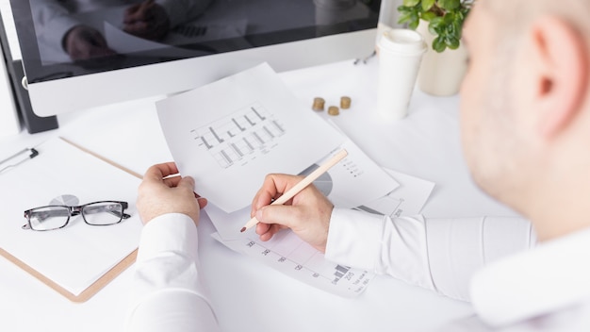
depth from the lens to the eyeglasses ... 3ft
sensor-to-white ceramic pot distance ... 4ft
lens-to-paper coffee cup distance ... 4ft
